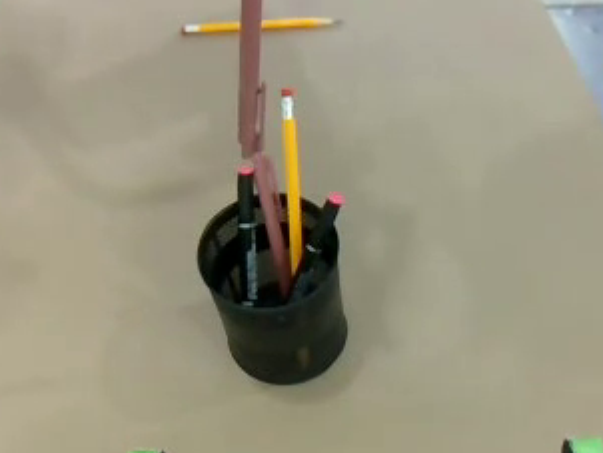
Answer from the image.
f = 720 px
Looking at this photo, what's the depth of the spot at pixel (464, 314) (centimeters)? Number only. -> 48.8
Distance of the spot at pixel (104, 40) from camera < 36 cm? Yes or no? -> no
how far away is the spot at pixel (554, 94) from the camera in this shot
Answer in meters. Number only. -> 0.611
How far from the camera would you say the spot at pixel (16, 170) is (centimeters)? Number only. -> 61.4
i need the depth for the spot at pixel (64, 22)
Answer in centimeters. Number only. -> 74.4
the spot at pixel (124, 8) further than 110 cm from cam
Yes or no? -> no
